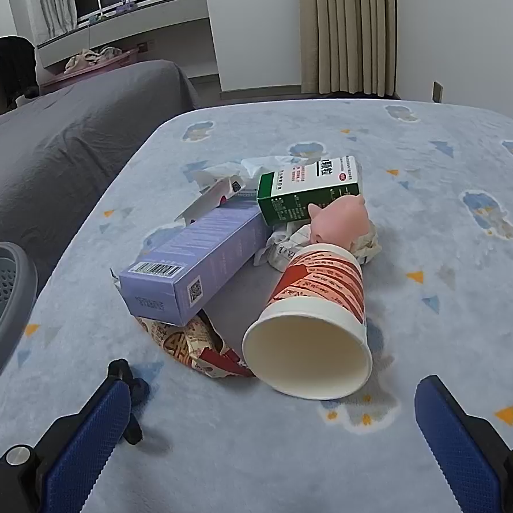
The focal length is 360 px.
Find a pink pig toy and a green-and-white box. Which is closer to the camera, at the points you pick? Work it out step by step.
Pink pig toy: pixel (343, 221), depth ≈ 23.3 cm
Green-and-white box: pixel (288, 189), depth ≈ 26.0 cm
Comparison: 23.3 < 26.0
Answer: pink pig toy
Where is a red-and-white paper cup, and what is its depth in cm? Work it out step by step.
Pixel: (304, 346)
Opposite edges: (247, 330), (365, 316)
Size in pixels = √((365 - 247)² + (330 - 316)²) = 119 px
Physical size ≈ 6.3 cm
Distance = focal length × physical size / size in pixels = 360 × 6.3 / 119 = 19.1 cm
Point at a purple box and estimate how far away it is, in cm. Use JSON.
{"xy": [183, 273], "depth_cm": 19.9}
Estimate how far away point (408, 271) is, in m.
0.278
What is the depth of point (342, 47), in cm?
157.6
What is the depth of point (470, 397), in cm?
19.8
